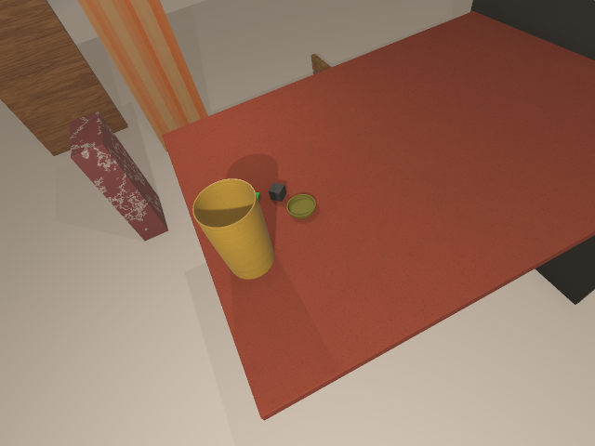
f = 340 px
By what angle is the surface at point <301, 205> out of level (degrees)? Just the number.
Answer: 0
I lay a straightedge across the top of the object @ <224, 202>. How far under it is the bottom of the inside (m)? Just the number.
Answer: 0.184
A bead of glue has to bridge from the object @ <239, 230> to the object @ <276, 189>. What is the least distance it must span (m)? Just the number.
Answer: 0.116
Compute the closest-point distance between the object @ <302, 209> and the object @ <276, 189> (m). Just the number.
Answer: 0.021
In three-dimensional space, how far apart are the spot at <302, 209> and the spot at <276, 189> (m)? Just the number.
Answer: 0.080
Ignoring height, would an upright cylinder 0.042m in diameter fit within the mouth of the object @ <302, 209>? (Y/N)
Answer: Y
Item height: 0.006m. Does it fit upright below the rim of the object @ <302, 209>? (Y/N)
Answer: Y
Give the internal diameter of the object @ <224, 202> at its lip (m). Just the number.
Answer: 0.109
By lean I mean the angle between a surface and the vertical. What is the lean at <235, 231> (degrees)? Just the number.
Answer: 1
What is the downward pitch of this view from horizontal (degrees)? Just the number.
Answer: 52
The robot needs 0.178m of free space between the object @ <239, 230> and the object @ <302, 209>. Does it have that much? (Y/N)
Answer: N
